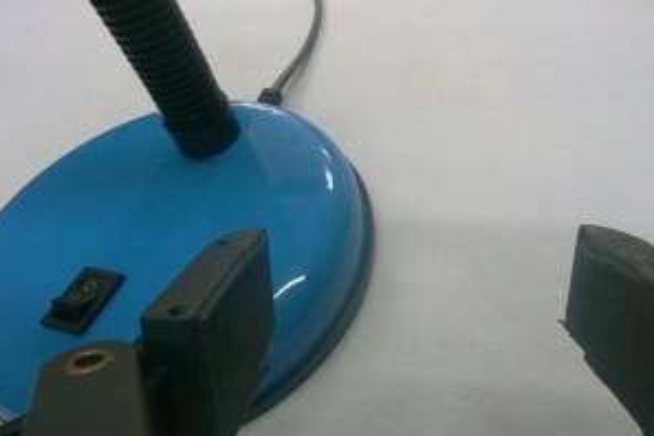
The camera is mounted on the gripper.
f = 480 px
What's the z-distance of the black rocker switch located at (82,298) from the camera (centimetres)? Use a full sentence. The camera is separated from the black rocker switch located at (82,298) by 13.7 cm.
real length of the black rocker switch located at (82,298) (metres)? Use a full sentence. The overall length of the black rocker switch located at (82,298) works out to 0.020 m.
